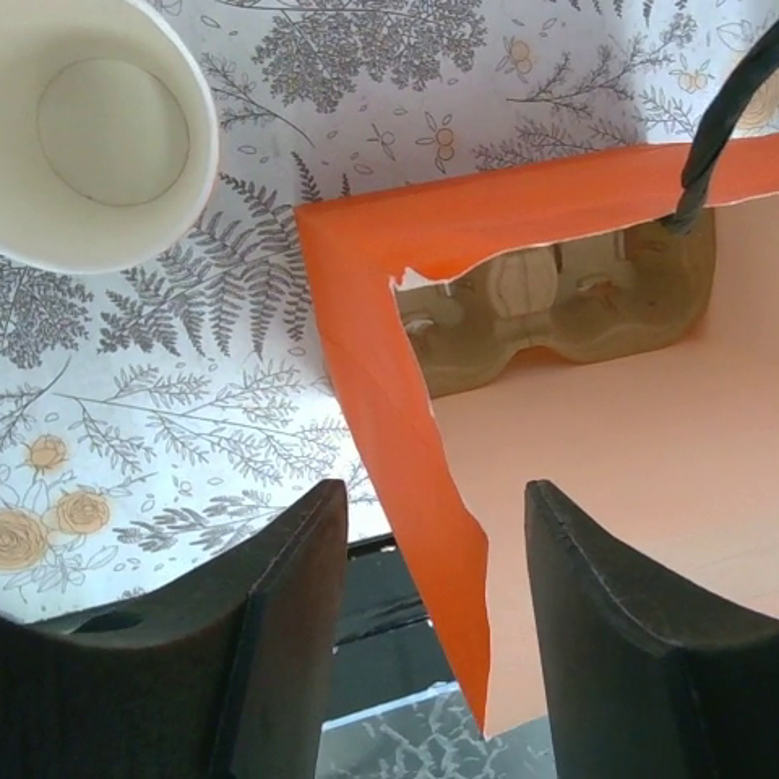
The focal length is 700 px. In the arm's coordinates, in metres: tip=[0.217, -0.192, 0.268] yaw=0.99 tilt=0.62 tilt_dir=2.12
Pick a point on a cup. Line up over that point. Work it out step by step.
Cup: pixel (52, 109)
Spot straight below the gripper: (306, 290)
Offset right in the picture: about -0.106 m
Offset up in the picture: about 0.087 m
Picture right, in the arm's axes = (cos(yaw), sin(yaw)) = (cos(0.99), sin(0.99)) = (0.549, 0.836)
Picture up, in the arm's axes = (-sin(yaw), cos(yaw)) = (-0.836, 0.549)
Move = offset right * picture right + offset up * picture up = -0.106 * (0.549, 0.836) + 0.087 * (-0.836, 0.549) = (-0.131, -0.041) m
Target = tip + move = (0.217, -0.192) + (-0.131, -0.041) = (0.086, -0.233) m
Length of the move = sqrt((-0.131)^2 + (-0.041)^2) = 0.137 m
Lined up before the move (within 0.02 m)? 0.137 >= 0.02, so no
